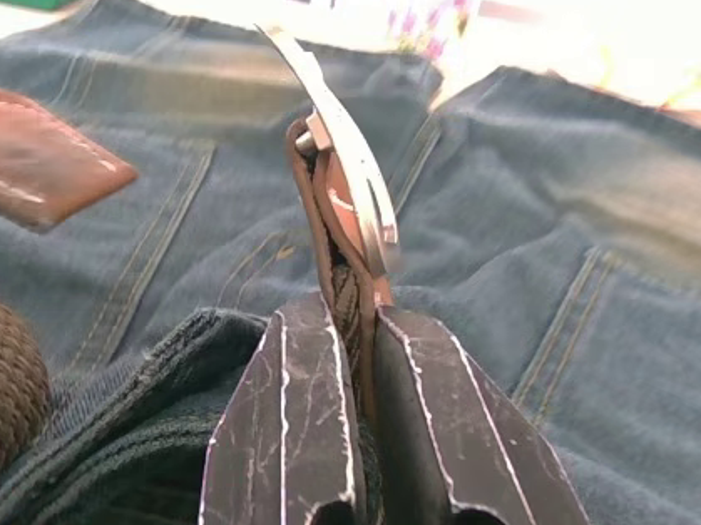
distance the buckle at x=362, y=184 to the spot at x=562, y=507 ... 0.058 metres
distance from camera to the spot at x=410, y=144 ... 0.317 metres
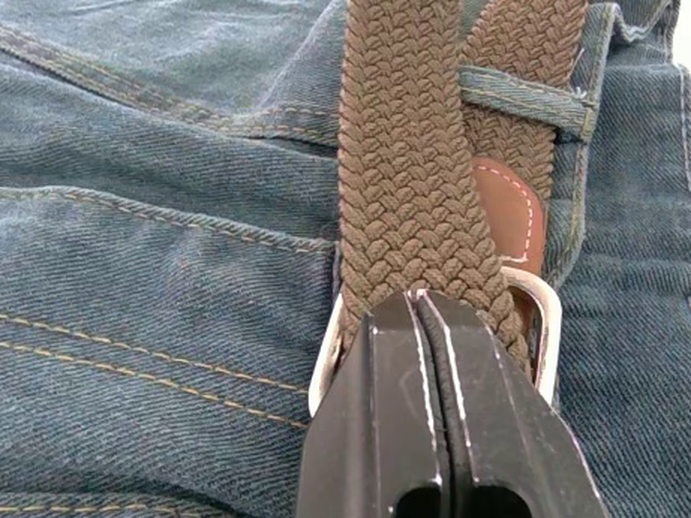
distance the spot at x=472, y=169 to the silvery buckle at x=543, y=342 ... 0.036 metres
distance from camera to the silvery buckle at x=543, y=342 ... 0.094 metres
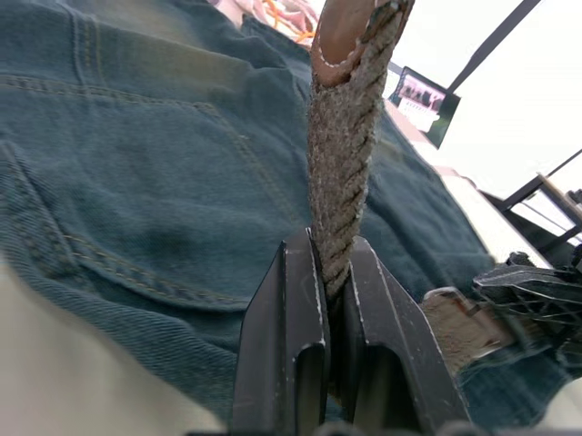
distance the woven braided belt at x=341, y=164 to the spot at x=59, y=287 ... 0.108 metres
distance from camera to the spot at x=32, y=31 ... 0.201 metres
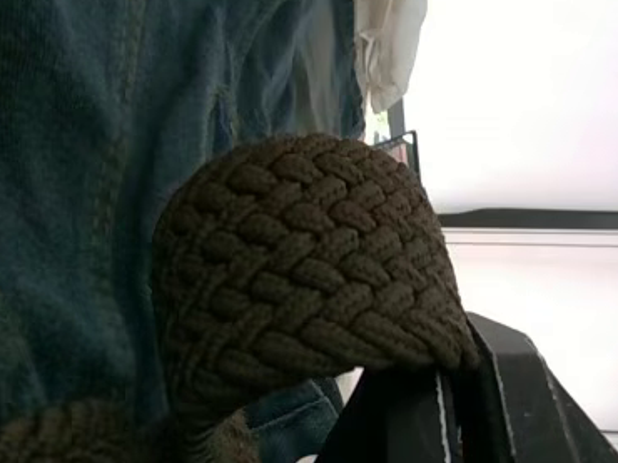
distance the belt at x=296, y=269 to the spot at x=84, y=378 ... 0.081 metres
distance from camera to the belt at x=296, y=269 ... 0.074 metres
